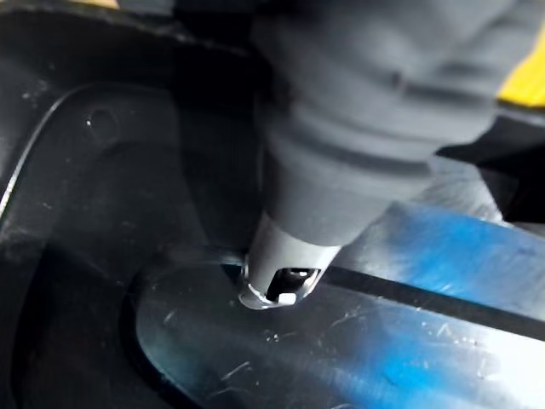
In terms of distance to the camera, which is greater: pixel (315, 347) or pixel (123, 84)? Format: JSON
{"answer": "pixel (123, 84)"}
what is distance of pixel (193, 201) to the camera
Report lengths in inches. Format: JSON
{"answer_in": 5.5}
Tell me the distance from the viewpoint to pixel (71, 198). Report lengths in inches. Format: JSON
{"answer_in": 6.4}
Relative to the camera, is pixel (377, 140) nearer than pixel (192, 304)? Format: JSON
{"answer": true}
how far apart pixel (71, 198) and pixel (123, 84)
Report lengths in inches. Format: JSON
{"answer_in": 3.1}
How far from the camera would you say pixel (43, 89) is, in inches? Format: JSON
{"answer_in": 7.4}
